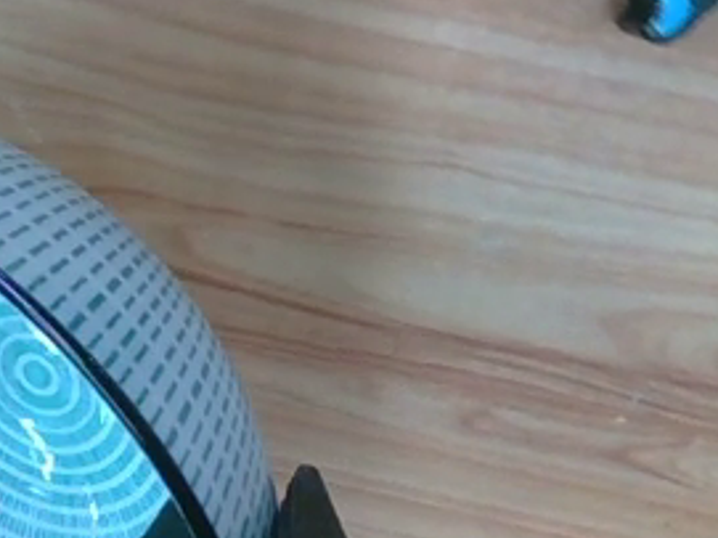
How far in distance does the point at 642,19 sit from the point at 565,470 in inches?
3.15

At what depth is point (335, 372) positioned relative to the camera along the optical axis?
0.661 feet

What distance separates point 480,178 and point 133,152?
5.8 centimetres

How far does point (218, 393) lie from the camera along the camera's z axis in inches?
4.51

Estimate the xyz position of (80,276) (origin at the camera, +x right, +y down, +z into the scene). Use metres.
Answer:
(-0.026, 0.001, 0.106)

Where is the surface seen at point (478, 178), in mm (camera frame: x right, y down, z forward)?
(20, -15, 192)

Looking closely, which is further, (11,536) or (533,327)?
(533,327)

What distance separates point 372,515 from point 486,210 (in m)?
0.061

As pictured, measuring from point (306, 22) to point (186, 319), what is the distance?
8.1 cm

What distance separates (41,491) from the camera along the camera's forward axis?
166mm

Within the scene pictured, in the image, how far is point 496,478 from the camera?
0.207m

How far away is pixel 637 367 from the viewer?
0.201m

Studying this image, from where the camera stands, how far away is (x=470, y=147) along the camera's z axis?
0.190m

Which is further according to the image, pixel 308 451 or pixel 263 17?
pixel 308 451

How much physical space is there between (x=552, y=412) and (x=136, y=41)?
96 millimetres

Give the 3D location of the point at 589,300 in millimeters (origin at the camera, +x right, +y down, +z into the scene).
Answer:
(39, 6, 197)

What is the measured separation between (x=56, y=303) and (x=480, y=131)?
0.103 m

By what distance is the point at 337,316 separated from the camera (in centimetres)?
19.8

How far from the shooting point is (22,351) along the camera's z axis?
0.160 metres

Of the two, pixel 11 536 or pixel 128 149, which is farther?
pixel 128 149

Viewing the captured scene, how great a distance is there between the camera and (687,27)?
167mm
